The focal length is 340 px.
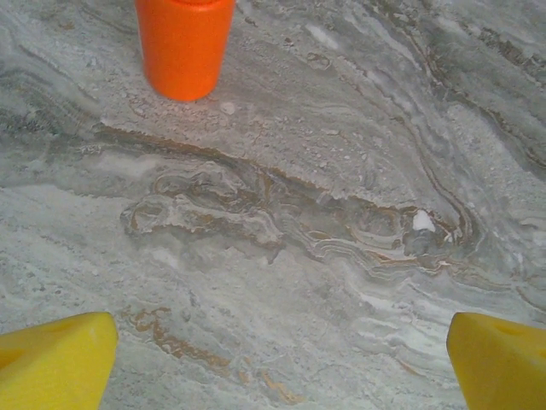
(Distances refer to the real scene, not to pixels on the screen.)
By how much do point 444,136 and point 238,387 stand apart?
0.27 m

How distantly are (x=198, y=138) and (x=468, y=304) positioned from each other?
24.8cm

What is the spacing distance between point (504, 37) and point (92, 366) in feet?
1.54

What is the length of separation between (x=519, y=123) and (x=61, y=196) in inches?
16.19

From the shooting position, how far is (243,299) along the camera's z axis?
0.22 m

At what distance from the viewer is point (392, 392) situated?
0.23 metres

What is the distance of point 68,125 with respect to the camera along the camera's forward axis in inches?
8.34

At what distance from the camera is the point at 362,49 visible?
300 millimetres

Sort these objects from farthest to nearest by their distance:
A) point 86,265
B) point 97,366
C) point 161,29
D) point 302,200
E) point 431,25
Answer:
1. point 431,25
2. point 302,200
3. point 86,265
4. point 161,29
5. point 97,366

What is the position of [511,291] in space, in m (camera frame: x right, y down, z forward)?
(0.200, 0.074, 0.283)

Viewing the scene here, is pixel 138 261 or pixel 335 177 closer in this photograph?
pixel 138 261

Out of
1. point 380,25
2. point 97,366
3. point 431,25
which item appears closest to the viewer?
point 97,366

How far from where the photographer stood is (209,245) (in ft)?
0.72

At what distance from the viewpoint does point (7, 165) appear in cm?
19.6

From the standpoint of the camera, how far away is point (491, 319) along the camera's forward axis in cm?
8.1

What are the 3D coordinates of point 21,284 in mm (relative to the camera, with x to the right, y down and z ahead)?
(-142, 44, 184)

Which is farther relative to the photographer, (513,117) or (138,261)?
(513,117)

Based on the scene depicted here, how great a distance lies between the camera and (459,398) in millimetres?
246

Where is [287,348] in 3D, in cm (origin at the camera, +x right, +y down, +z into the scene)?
(0.6, 9.3, 21.8)

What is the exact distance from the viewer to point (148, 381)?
0.626 feet

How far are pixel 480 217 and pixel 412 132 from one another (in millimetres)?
96

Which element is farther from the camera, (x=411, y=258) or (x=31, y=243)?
(x=411, y=258)

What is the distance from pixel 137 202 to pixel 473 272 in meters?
0.27
